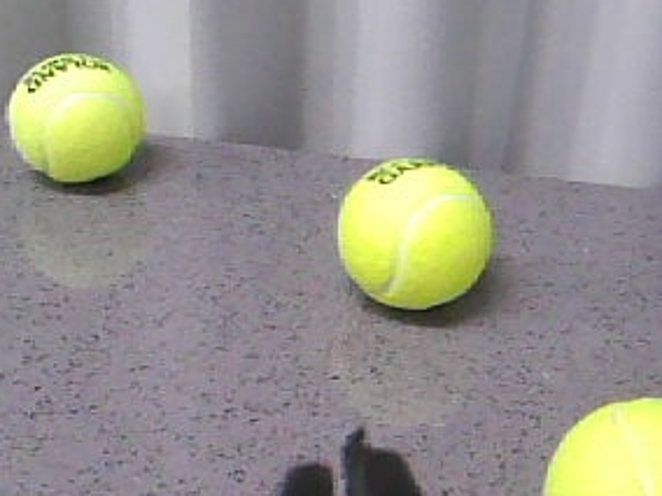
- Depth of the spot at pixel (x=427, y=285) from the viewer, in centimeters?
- Approx. 48.4 cm
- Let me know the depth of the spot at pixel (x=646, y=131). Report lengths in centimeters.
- Approx. 62.7 cm
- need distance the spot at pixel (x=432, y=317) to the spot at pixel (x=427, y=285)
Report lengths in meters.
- Approx. 0.027 m
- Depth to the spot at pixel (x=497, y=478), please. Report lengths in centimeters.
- Approx. 41.6 cm
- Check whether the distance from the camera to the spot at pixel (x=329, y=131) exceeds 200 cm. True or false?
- False
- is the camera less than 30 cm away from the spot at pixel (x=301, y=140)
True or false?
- False
